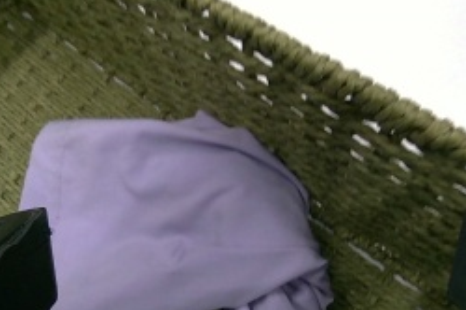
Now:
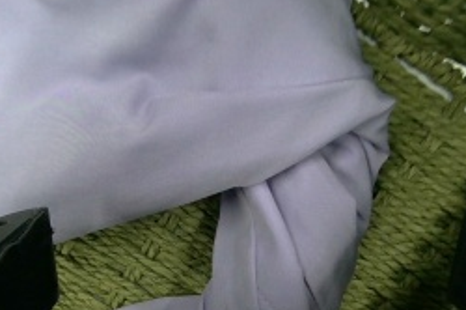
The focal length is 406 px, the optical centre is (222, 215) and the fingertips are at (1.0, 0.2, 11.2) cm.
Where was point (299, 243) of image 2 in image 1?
out of view
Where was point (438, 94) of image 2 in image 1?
[375, 265]
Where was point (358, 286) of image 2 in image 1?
out of view
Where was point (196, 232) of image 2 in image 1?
out of view
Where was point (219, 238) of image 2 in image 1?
out of view
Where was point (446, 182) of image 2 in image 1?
out of view
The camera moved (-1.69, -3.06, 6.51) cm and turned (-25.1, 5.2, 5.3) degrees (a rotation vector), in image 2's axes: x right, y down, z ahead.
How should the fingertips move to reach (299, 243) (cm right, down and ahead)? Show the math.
Match in image 1: out of view, so can't triangulate
Depth by eye ~ 9.7 cm
Right of the camera = (x - centre x) * depth / focal length = (299 - 222) * 9.7 / 406 = 1.8 cm
Down from the camera = (y - centre y) * depth / focal length = (243 - 215) * 9.7 / 406 = 0.7 cm
Offset = (right, down, depth) - fingertips = (1.8, 0.7, 9.7) - (1.0, 0.2, 11.2) = (0.8, 0.5, -1.5) cm
Would closing now pinch that exact spot? yes
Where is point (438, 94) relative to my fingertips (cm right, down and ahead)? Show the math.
Match in image 1: (375, 265)
Lens distortion: small
Corrected for the turn = (375, 265) rotated by (25.1, -5.2, -5.3) degrees = (336, 70)
Parallax in x = 336 - 438 = -102 px
Pixels from centre = 336 - 222 = 114 px
Depth = (focal length * move right - pixels from centre * move ahead) / parallax = (406 * (-1.69) - 114 * 6.51) / (-102) = (-686.14 - 742.14) / (-102) = -1428.28 / (-102) = 14.0 cm
Right of the camera = (x - centre x) * depth / focal length = (438 - 222) * 14.0 / 406 = 7.4 cm
Down from the camera = (y - centre y) * depth / focal length = (94 - 215) * 14.0 / 406 = -4.2 cm
Offset = (right, down, depth) - fingertips = (7.4, -4.2, 14.0) - (1.0, 0.2, 11.2) = (6.4, -4.4, 2.8) cm
Would closing now pinch that exact spot? no
